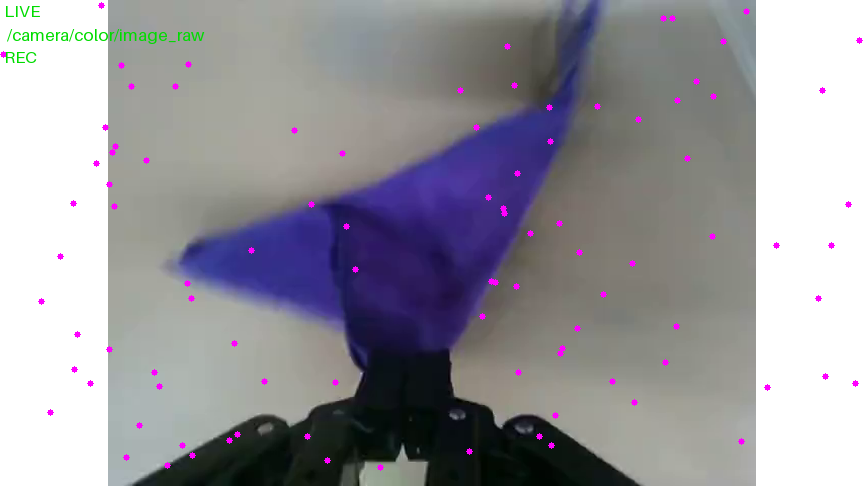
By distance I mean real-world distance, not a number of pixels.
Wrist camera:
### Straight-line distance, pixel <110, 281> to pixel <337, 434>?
0.323 m.

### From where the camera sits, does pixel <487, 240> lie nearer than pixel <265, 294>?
Yep.

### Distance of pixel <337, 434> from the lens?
0.093 m.

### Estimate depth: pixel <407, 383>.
0.120 m.

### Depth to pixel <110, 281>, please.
0.312 m.

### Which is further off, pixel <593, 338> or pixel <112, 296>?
Pixel <112, 296>.

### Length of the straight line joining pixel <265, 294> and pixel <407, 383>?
0.208 m.

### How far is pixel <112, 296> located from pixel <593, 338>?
0.377 m.

